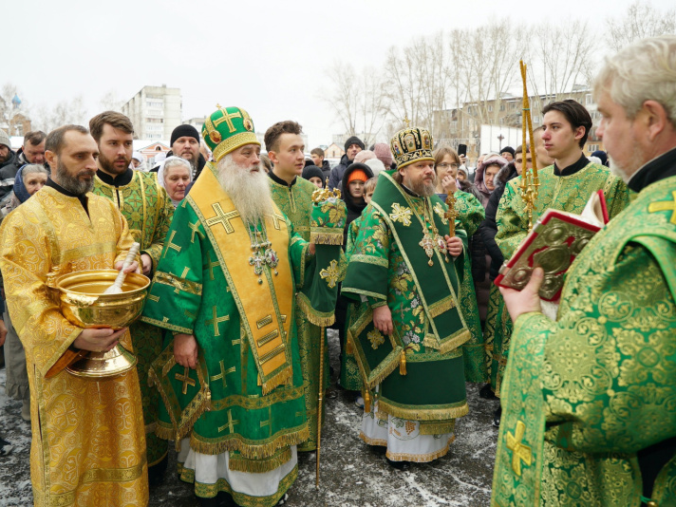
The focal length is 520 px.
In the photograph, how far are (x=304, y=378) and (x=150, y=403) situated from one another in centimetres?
103

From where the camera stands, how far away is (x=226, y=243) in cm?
310

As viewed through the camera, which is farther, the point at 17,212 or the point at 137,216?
the point at 137,216

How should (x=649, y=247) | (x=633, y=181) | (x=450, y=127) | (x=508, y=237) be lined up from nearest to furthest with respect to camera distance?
(x=649, y=247)
(x=633, y=181)
(x=508, y=237)
(x=450, y=127)

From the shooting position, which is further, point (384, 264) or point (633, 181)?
point (384, 264)

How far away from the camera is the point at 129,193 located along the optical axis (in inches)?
139

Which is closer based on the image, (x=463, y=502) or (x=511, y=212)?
(x=463, y=502)

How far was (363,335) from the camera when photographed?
12.9 ft

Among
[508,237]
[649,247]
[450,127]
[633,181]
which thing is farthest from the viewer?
[450,127]

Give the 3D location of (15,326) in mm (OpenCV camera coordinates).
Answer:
(-1570, 354, 2562)

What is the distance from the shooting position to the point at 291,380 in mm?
3245

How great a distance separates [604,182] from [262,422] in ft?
9.05

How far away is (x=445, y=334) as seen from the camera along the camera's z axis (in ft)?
12.3

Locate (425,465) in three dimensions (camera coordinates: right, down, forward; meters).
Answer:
(0.65, 1.56, 3.80)

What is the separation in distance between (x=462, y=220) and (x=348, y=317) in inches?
53.7

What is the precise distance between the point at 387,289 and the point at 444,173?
1.85 m

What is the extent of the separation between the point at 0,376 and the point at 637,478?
6117 mm

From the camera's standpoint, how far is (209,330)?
304 centimetres

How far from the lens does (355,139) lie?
9683mm

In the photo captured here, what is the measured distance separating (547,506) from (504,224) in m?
2.62

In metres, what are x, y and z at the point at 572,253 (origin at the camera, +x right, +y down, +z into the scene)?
(0.75, 0.00, 1.65)

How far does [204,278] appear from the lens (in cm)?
310

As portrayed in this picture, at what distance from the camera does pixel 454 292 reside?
3.83 metres
